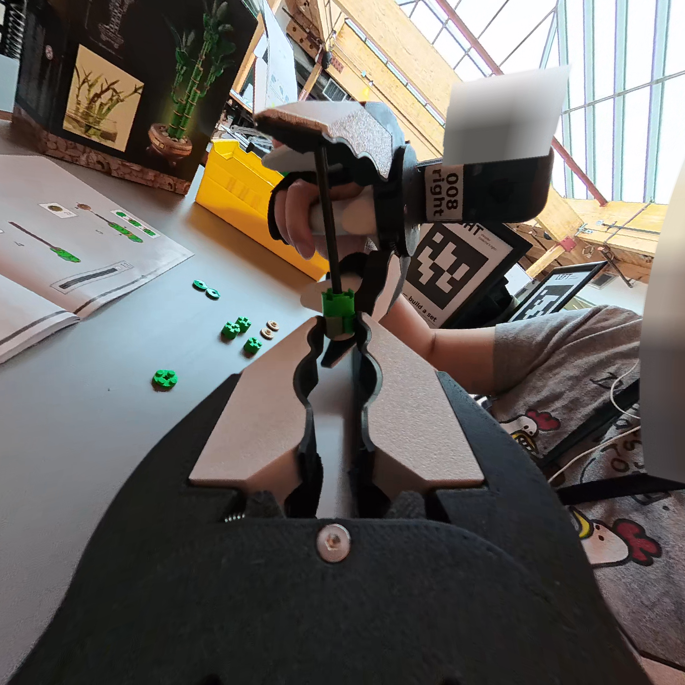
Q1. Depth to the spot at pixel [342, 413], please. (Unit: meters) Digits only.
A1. 0.33

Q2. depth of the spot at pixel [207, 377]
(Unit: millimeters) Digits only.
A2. 245

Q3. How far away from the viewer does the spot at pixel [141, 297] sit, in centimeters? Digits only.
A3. 26

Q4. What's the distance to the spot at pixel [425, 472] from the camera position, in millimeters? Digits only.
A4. 65

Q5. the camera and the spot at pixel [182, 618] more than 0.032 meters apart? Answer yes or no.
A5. yes

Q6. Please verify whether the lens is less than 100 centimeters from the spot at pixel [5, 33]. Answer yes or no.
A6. no

